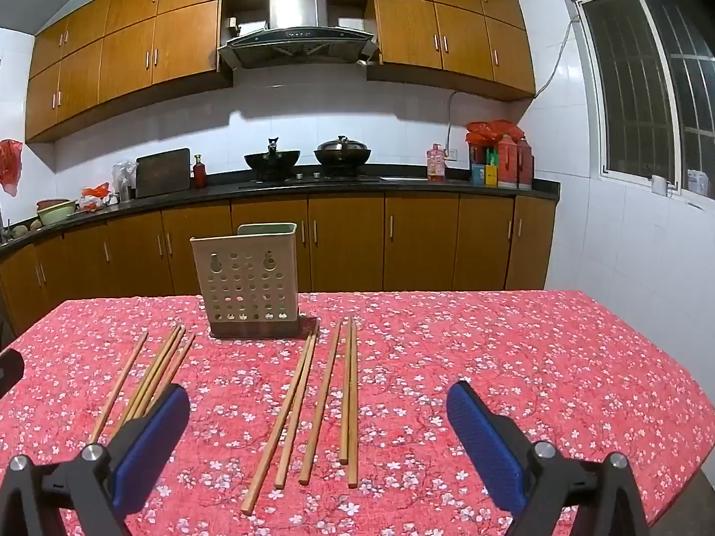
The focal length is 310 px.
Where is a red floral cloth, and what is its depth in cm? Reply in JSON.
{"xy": [551, 361], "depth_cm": 32.2}
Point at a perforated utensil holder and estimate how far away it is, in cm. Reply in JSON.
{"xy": [246, 273], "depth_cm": 38.0}
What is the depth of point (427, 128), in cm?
179.4
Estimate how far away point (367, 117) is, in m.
1.76
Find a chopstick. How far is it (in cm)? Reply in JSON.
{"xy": [333, 348], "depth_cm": 38.0}
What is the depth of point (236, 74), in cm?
159.7
